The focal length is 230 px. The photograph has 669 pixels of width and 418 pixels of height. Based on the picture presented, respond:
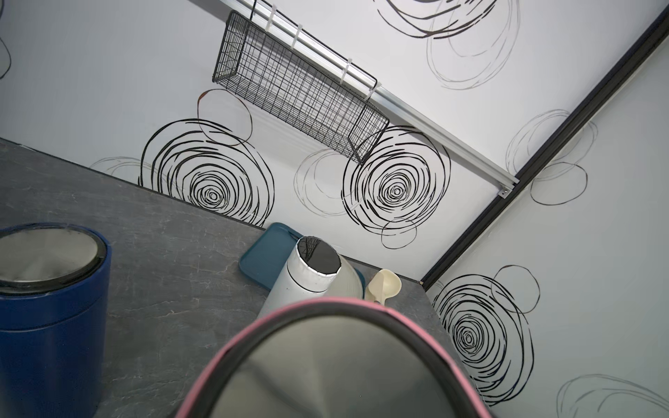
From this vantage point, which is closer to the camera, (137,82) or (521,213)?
(137,82)

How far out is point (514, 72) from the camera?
0.55 metres

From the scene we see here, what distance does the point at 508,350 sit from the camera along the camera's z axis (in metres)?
0.59

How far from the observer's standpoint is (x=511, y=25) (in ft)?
1.63

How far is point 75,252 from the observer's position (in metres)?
0.16

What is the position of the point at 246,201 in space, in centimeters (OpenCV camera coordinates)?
(-23.6, -2.5, 63.9)

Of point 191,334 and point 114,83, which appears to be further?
point 114,83

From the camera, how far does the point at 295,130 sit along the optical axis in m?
0.57

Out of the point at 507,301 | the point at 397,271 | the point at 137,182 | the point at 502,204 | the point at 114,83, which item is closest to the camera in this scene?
the point at 114,83

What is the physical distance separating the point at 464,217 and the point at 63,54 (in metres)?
1.03

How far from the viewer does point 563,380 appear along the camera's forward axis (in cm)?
49.2

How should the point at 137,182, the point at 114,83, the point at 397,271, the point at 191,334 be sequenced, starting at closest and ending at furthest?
the point at 191,334
the point at 114,83
the point at 137,182
the point at 397,271

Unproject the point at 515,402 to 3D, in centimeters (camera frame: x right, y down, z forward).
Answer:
(43.3, 42.4, 55.0)

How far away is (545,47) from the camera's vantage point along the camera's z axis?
20.69 inches

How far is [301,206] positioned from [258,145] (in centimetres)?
19.2

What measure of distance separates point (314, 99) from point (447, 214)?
52.3 centimetres

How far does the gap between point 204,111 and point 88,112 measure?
23.0cm

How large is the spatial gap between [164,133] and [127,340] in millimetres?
410

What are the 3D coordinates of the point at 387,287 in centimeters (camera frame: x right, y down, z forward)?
(15.9, 20.5, 67.2)

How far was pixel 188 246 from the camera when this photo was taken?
0.48m

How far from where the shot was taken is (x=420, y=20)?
47.4cm

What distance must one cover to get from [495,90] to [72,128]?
0.96 metres

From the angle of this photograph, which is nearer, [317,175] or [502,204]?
[317,175]
